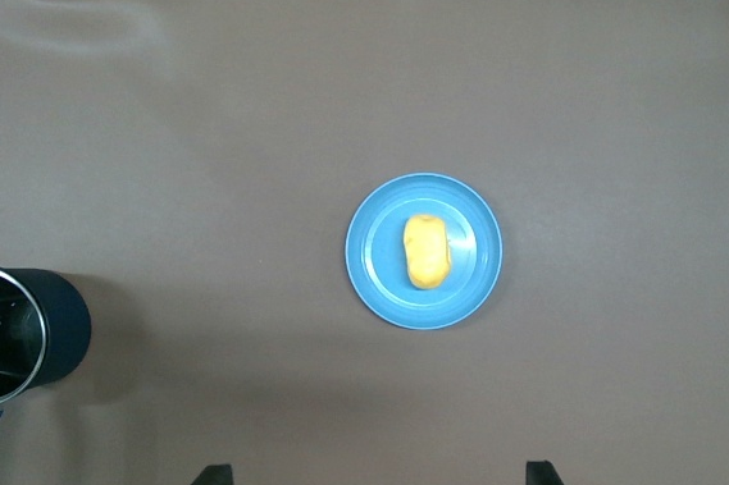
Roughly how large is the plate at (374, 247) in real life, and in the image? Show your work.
Actual size ≈ 19.8 cm
Edges: (424, 173), (424, 329)
Size in pixels = 329 − 173 = 156 px
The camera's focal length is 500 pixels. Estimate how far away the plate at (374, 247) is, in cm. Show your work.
Depth = focal length × actual size / size in pixels = 500 × 19.8 / 156 = 63.5 cm
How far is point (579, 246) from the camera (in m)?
0.636
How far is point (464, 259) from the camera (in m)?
0.636
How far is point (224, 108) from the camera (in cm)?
65.2
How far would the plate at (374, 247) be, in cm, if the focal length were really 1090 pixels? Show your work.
Depth = focal length × actual size / size in pixels = 1090 × 19.8 / 156 = 138.3 cm
